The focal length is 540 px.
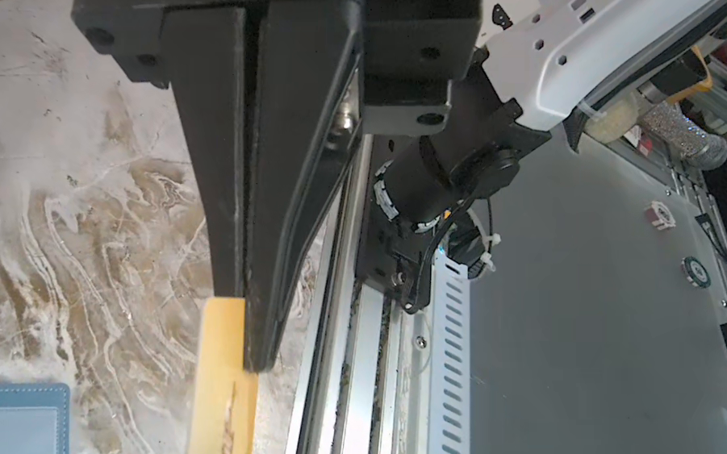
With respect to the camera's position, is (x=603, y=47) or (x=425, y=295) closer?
(x=603, y=47)

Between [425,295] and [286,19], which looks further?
[425,295]

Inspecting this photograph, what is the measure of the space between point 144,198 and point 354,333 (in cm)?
19.2

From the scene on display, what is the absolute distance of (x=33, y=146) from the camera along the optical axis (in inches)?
13.59

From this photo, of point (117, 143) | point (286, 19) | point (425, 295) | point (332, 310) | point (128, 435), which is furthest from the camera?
point (425, 295)

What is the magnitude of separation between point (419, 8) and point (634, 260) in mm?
678

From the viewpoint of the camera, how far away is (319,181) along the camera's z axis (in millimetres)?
163

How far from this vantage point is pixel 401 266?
19.34 inches

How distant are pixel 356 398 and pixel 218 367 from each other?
1.030 ft

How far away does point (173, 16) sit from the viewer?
0.400ft

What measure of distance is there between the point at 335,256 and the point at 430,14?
0.336 meters

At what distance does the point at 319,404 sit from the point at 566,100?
25.9cm

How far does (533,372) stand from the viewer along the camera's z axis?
542 mm

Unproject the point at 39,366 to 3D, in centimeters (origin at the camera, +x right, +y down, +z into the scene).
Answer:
(-19.1, 7.8, 28.8)

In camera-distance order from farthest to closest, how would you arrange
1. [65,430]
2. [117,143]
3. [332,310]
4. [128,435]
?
[332,310] → [117,143] → [128,435] → [65,430]

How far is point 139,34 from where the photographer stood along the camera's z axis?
5.15 inches

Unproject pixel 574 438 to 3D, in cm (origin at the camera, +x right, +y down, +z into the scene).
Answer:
(17.3, 17.2, 53.3)

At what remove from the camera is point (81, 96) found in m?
0.387

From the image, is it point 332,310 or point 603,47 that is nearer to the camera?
point 603,47

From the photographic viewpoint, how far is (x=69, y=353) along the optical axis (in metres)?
0.301

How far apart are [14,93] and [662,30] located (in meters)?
0.428

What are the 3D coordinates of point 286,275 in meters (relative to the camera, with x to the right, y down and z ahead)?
(-0.020, 0.011, 0.134)

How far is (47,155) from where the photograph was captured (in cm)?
34.8
